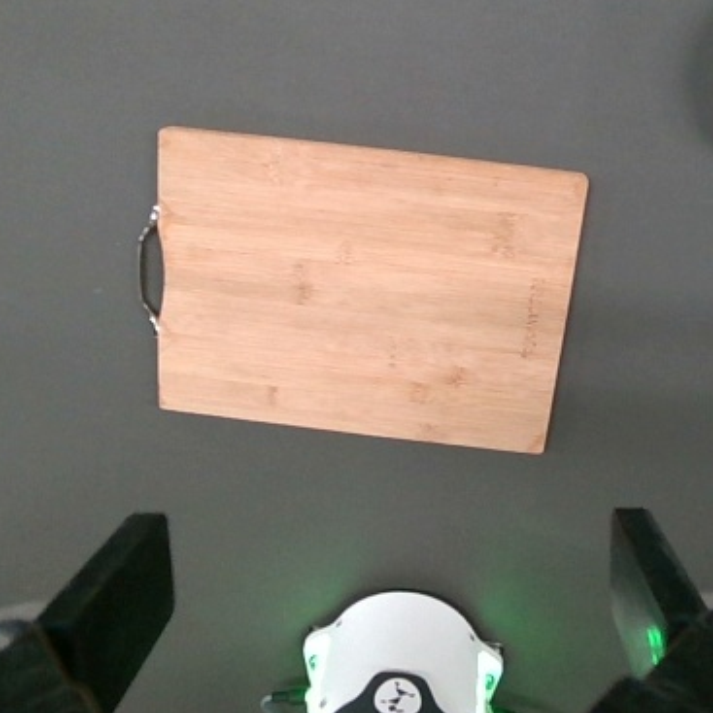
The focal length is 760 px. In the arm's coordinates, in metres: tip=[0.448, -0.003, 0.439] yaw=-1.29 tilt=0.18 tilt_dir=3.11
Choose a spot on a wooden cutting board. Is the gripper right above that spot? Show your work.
Wooden cutting board: at (360, 290)
Spot straight below the gripper: (457, 213)
Gap right in the picture ≈ -0.078 m
Gap up in the picture ≈ -0.061 m
Picture right, in the arm's axes = (cos(yaw), sin(yaw)) = (cos(-1.29), sin(-1.29)) = (0.277, -0.961)
Picture up, in the arm's axes = (-sin(yaw), cos(yaw)) = (0.961, 0.277)
Move = gap right × picture right + gap up × picture up = -0.078 × (0.277, -0.961) + (-0.061) × (0.961, 0.277) = (-0.080, 0.058) m
New position = tip + move = (0.448, -0.003) + (-0.080, 0.058) = (0.368, 0.055) m
Distance to move = √((-0.080)² + 0.058²) = 0.099 m
Lined up (within 0.02 m)? 0.099 ≥ 0.02, so no
